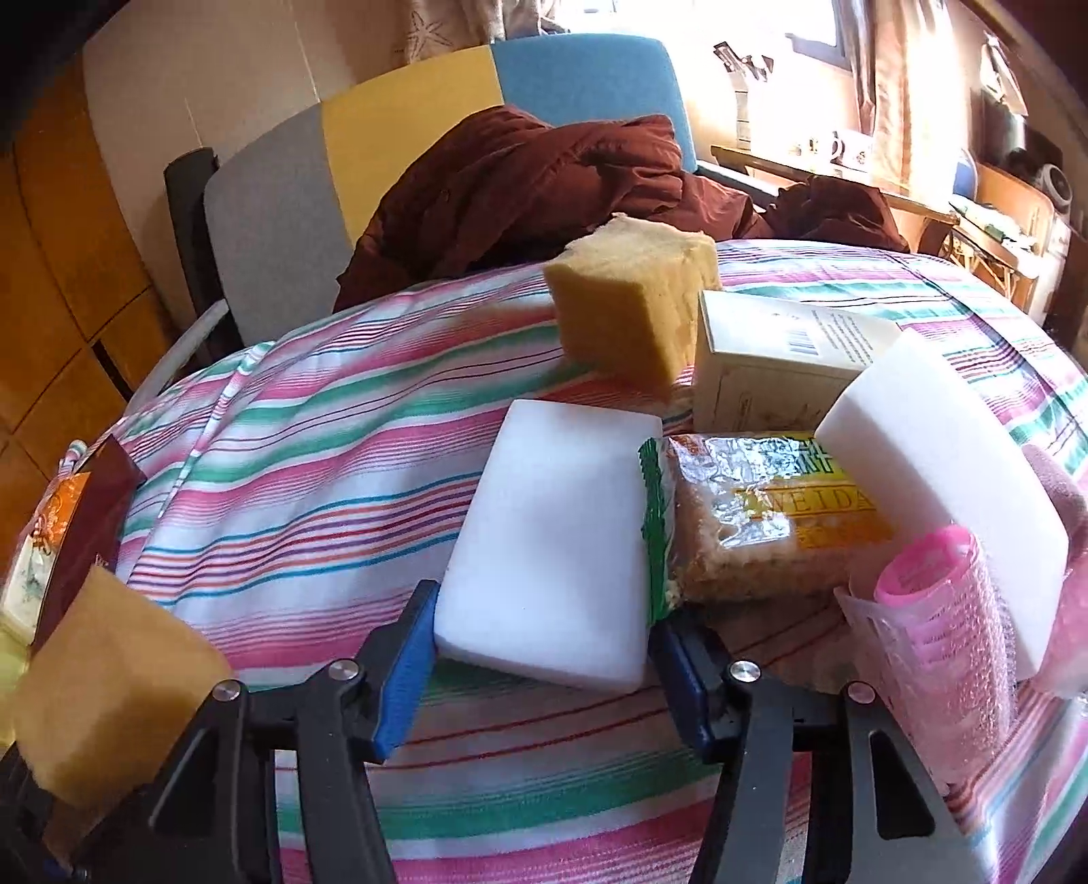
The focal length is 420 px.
Could you tell me the width of the white block at <545, 584>?
A: 6 cm B: 12 cm
A: 6 cm
How much distance separates the camera from the white block at <545, 584>?
A: 23 cm B: 48 cm C: 99 cm D: 11 cm
D: 11 cm
Please determine how far apart the striped cloth at <311, 470> and the white block at <545, 584> are.
A: 15 cm B: 60 cm C: 7 cm D: 30 cm
A: 15 cm
